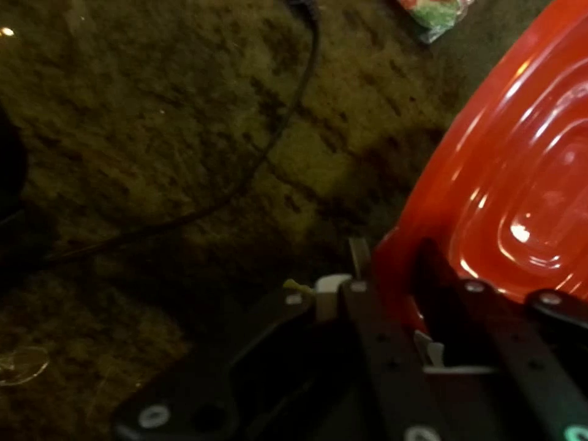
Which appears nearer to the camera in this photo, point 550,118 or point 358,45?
point 550,118

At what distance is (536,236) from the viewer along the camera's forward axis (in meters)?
0.181

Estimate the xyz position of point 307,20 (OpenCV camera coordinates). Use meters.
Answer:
(0.009, -0.135, 0.305)

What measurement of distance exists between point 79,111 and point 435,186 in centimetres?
26.6

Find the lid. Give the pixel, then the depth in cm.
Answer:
[566, 154], 16.9 cm

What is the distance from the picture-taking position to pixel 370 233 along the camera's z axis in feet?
1.205

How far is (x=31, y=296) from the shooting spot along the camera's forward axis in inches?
14.60

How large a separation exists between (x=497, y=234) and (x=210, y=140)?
22.1 centimetres

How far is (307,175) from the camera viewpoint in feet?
1.135

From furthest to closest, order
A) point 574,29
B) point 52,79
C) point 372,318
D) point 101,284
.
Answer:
point 101,284, point 52,79, point 574,29, point 372,318

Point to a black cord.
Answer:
[241,184]

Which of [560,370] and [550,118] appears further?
[550,118]

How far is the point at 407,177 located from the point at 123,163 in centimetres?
21.5

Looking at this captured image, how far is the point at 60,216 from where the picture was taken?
34.7cm

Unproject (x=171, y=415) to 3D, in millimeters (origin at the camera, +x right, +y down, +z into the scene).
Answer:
(-22, 36, 82)

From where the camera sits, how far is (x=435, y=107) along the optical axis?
0.332 metres

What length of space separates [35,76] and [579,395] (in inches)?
13.63

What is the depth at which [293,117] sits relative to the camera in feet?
1.078

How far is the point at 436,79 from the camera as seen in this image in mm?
324
